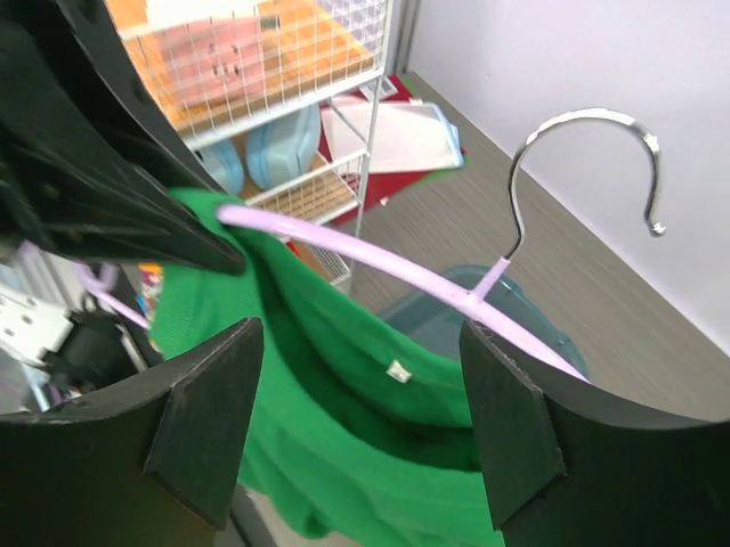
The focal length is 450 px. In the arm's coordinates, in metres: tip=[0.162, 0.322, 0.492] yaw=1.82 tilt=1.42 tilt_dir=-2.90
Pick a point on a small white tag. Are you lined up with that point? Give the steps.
Small white tag: at (396, 370)
Spot straight below the gripper: (340, 411)
Error right in the image ≈ 0.026 m
Error up in the image ≈ 0.014 m
Image right, in the arm's axes = (cos(yaw), sin(yaw)) = (cos(1.82), sin(1.82)) = (-0.247, 0.969)
Image up, in the arm's axes = (-sin(yaw), cos(yaw)) = (-0.969, -0.247)
Move = error right × image right + error up × image up = 0.026 × (-0.247, 0.969) + 0.014 × (-0.969, -0.247) = (-0.020, 0.022) m
Target = tip + move = (0.162, 0.322) + (-0.020, 0.022) = (0.142, 0.344) m
Distance to move = √((-0.020)² + 0.022²) = 0.030 m
Lined up (within 0.02 m)? 0.030 ≥ 0.02, so no
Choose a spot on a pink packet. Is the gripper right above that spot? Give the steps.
Pink packet: at (213, 56)
Spot straight below the gripper: (340, 411)
Error right in the image ≈ -0.086 m
Error up in the image ≈ 0.181 m
Image right, in the arm's axes = (cos(yaw), sin(yaw)) = (cos(1.82), sin(1.82)) = (-0.247, 0.969)
Image up, in the arm's axes = (-sin(yaw), cos(yaw)) = (-0.969, -0.247)
Move = error right × image right + error up × image up = -0.086 × (-0.247, 0.969) + 0.181 × (-0.969, -0.247) = (-0.154, -0.128) m
Target = tip + move = (0.162, 0.322) + (-0.154, -0.128) = (0.008, 0.194) m
Distance to move = √((-0.154)² + (-0.128)²) = 0.200 m
Lined up (within 0.02 m)? 0.200 ≥ 0.02, so no
